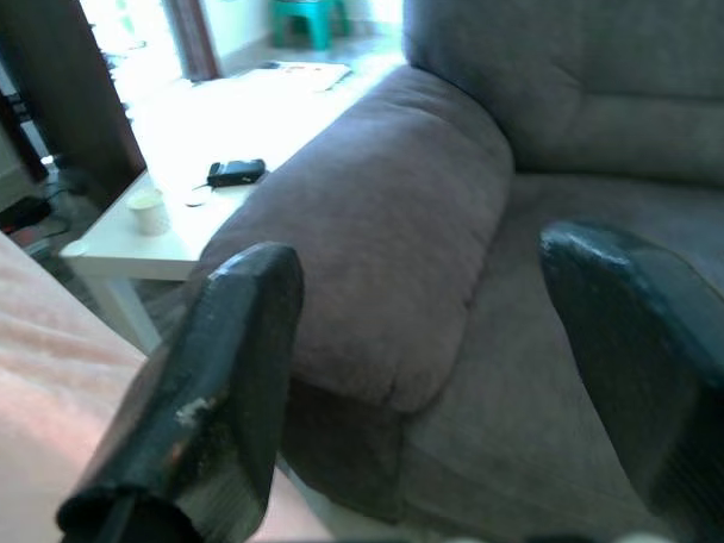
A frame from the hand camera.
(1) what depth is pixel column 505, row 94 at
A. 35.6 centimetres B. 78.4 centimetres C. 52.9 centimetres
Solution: B.
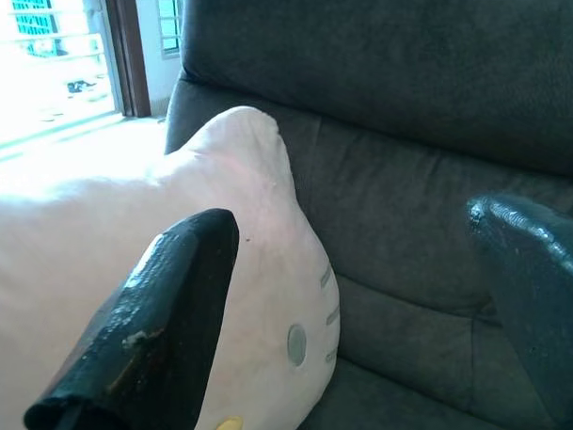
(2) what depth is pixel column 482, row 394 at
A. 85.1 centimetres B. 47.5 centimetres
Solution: B.
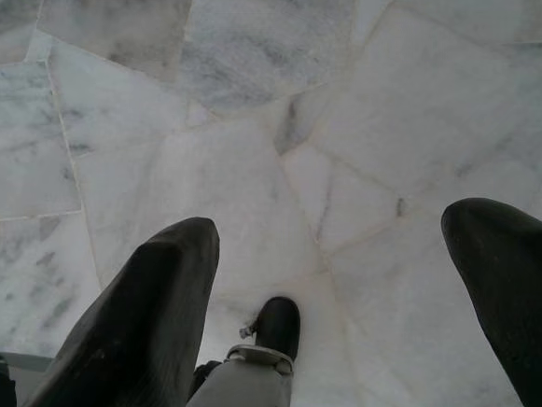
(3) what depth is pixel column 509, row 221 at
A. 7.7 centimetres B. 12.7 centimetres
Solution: A.
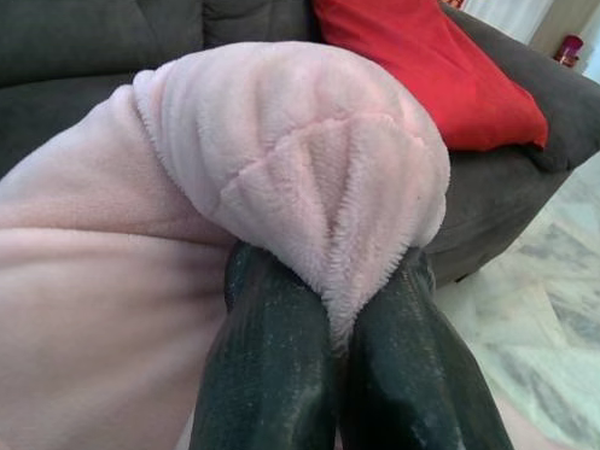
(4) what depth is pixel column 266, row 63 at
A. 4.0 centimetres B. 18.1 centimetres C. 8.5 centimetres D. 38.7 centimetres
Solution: C.
